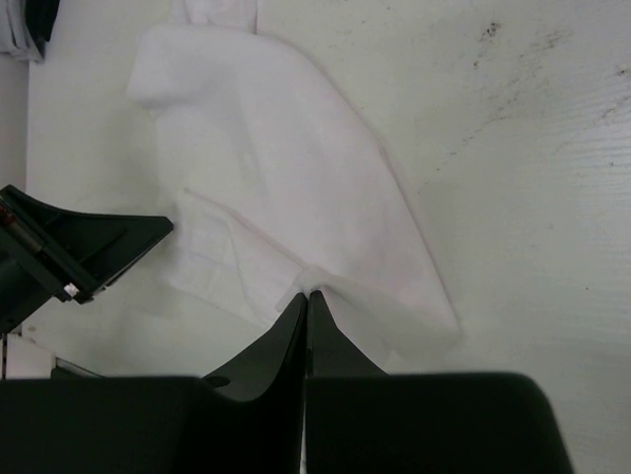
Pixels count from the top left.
What distance separates the point at [178, 33] from the camera (millimetres)? Answer: The depth is 382 millimetres.
What's the as-the-crow-flies distance from the point at [98, 202] to the point at [45, 72] (millimetres)? Answer: Close to 276 millimetres.
I need the actual distance from the point at [87, 254] to the point at [178, 33], not the on-screen one. [millimetres] Answer: roughly 213 millimetres
how far away is the point at [359, 68] from the camera in this shot
[millimetres] Answer: About 272 millimetres.
